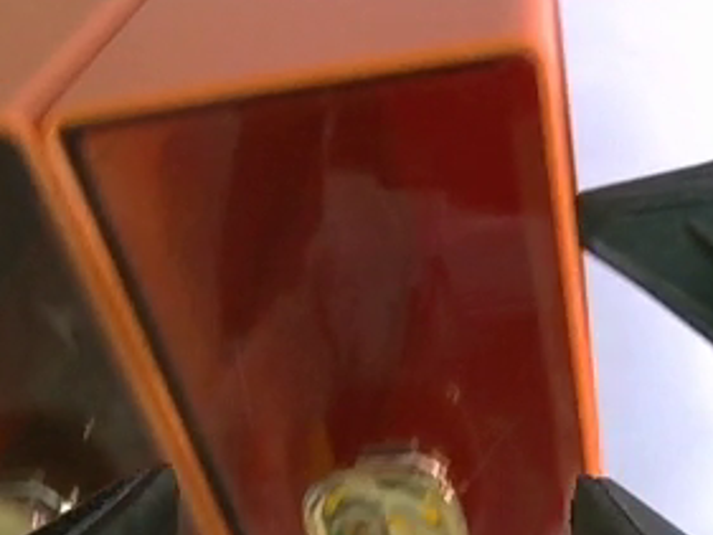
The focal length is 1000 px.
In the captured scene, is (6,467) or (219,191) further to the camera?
(6,467)

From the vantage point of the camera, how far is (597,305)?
72.1 centimetres

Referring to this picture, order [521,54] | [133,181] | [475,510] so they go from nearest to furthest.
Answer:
[521,54]
[133,181]
[475,510]

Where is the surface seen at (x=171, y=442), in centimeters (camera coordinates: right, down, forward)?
(-3.2, 3.1, 17.3)

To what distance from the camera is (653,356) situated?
0.723 m

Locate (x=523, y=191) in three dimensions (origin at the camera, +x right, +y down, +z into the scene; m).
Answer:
(0.023, -0.010, 0.138)

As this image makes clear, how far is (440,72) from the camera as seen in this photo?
13.0 cm

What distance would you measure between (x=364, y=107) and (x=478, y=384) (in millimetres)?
50

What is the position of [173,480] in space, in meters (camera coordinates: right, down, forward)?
(-0.027, 0.032, 0.148)

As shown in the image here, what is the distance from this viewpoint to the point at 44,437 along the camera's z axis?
0.587ft

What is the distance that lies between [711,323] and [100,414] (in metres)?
0.198

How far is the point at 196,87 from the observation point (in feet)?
0.459

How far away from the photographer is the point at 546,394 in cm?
15.7

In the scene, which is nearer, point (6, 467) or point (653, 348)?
point (6, 467)

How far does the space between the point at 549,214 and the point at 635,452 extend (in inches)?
25.74

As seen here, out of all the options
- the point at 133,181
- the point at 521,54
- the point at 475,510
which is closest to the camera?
the point at 521,54

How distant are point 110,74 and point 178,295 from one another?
34 millimetres

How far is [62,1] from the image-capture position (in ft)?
0.628

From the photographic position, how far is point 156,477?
5.49 inches

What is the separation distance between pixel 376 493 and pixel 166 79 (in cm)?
7.2

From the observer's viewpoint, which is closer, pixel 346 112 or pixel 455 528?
pixel 346 112

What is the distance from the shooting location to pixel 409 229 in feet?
0.473

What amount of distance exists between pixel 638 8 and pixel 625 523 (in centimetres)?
60.3
